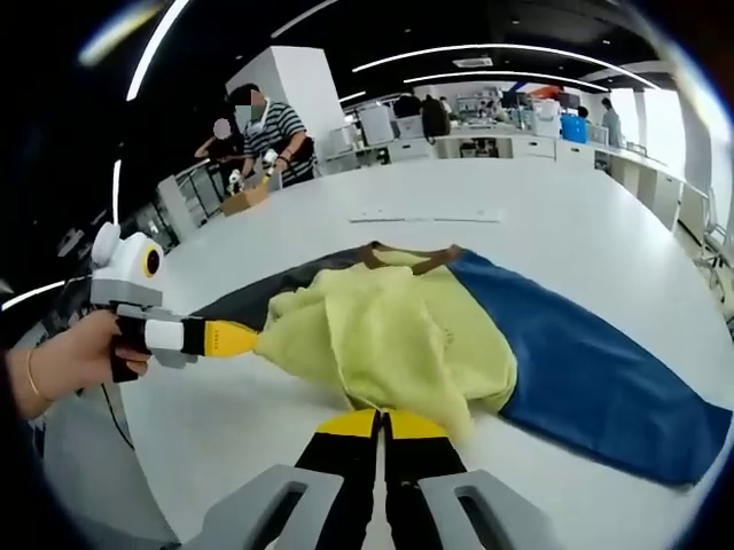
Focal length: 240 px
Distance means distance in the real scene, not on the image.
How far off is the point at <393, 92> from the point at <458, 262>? 619.1 cm
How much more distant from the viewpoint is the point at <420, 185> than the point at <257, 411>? 38.6 cm
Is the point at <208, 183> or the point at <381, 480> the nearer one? the point at <381, 480>
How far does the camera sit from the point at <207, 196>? 463.2 cm
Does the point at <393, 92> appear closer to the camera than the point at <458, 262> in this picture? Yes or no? no
